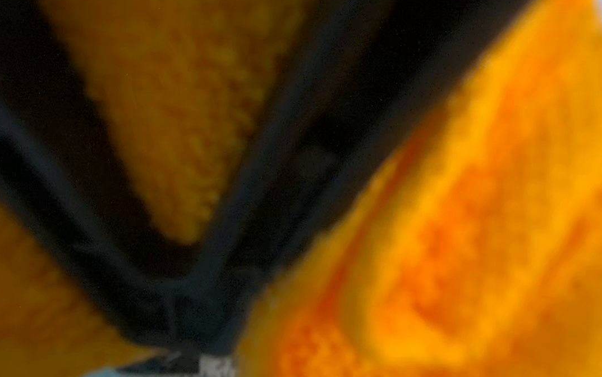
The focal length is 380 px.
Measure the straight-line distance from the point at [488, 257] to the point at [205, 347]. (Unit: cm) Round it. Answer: Around 4 cm.
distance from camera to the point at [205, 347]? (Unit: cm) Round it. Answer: 6 cm.
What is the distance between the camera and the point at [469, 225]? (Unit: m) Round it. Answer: Looks like 0.05 m.
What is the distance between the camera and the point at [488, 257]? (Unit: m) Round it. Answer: That's 0.05 m.
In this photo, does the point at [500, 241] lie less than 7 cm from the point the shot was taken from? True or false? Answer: true
